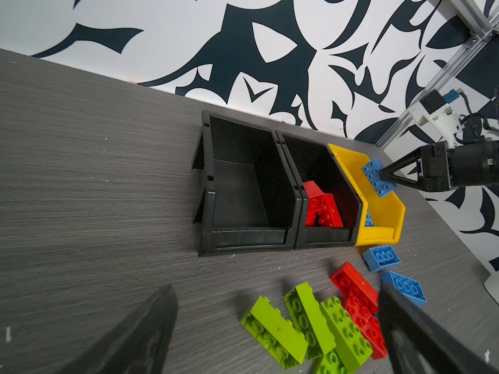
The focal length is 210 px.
To slide the bright yellow plastic bin at (386, 208) away from the centre of the photo, which side of it should you push on, right or left? -> left
From the camera's view, which side of the gripper is the blue studded rectangular plastic brick at (409, 287) not on, left or right? -> left
From the camera's view, which way would the blue studded rectangular plastic brick at (409, 287) have to be slid to move it away from the gripper, left or right? -> right
